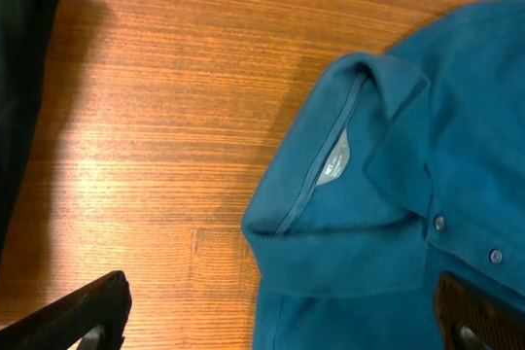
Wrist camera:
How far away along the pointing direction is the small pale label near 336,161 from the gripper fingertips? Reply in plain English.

To be level with the small pale label near 336,161, the gripper must still advance 143 mm.

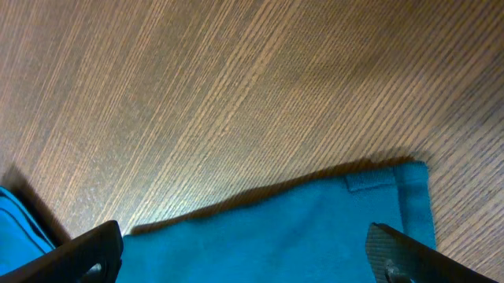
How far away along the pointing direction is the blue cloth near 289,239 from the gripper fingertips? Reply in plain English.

To be level with the blue cloth near 289,239, the gripper must still advance 60 mm.

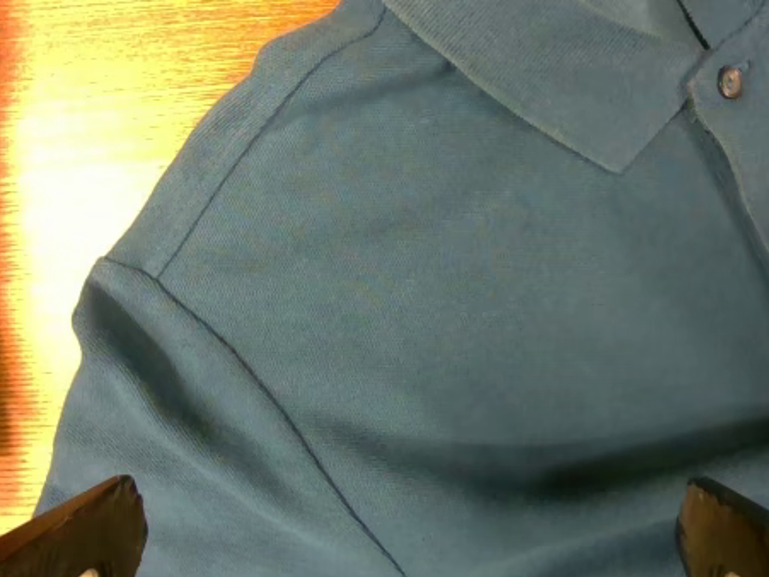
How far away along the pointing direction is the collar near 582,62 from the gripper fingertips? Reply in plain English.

To be level with the collar near 582,62, the gripper must still advance 130 mm.

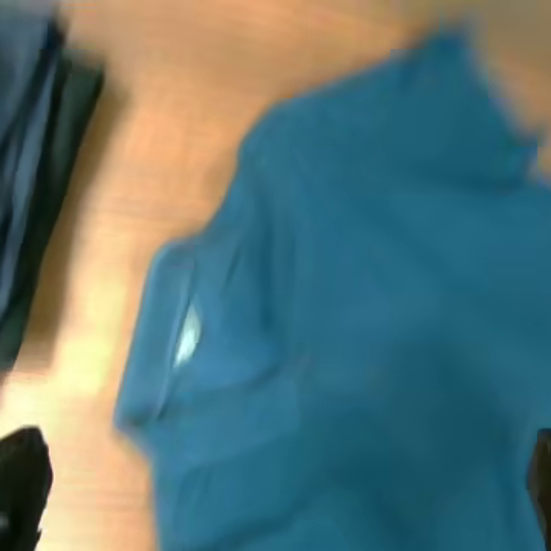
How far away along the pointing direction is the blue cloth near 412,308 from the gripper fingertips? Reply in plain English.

To be level with the blue cloth near 412,308, the gripper must still advance 317 mm.

